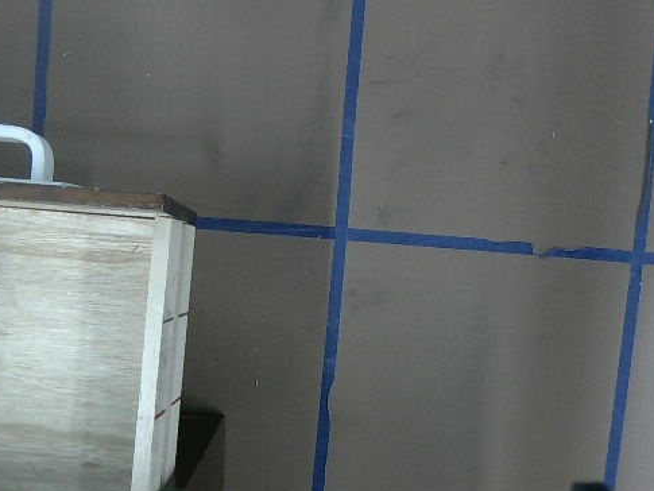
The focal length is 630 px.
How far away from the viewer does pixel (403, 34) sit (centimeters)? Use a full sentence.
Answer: Judging by eye, pixel (403, 34) is 49.5 cm from the camera.
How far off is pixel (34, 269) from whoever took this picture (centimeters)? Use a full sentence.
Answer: Looking through the camera, pixel (34, 269) is about 38.5 cm away.
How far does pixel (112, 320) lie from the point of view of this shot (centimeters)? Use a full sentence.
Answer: Measured from the camera, pixel (112, 320) is 38.4 cm away.
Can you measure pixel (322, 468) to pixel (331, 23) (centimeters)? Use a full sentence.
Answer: Taking depth into account, pixel (322, 468) and pixel (331, 23) are 35.7 cm apart.
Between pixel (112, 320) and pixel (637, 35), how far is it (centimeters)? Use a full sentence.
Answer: As the crow flies, pixel (637, 35) to pixel (112, 320) is 44.3 cm.
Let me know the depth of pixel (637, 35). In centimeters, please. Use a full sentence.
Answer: In this image, the depth of pixel (637, 35) is roughly 49.5 cm.
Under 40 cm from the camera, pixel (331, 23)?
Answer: No.
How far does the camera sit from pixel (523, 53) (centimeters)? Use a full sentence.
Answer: Pixel (523, 53) appears at a camera distance of 49.6 cm.
